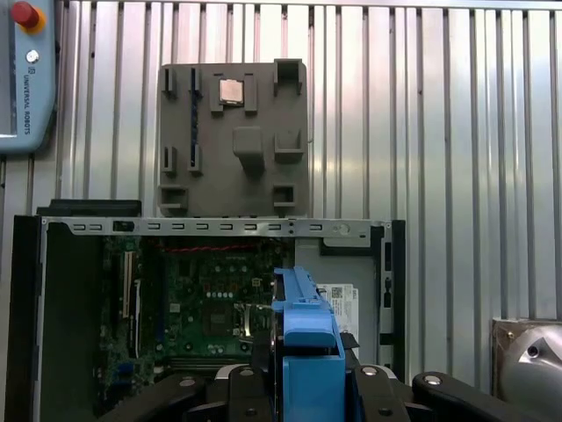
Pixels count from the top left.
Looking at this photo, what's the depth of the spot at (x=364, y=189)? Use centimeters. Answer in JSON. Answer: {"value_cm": 50.1}
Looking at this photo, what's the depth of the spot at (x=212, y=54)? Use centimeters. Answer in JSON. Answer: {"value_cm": 50.6}
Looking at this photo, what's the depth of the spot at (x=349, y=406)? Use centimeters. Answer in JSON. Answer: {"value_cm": 11.9}
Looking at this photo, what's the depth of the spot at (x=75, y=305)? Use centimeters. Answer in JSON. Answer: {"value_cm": 38.4}
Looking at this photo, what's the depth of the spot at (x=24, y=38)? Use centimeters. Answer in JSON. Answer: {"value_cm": 46.2}
